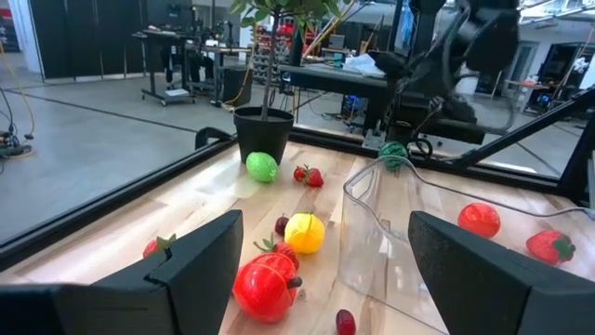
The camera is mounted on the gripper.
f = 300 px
With a barrier placed midway between the yellow fruit at (304, 228) and the strawberry at (550, 246), which side of it in the image, left or right, would the arm reach to grab the yellow fruit at (304, 228)? left
Sweeping a vertical line from the image's left edge toward its right, would it reach the yellow fruit at (304, 228) before the strawberry at (550, 246)? yes
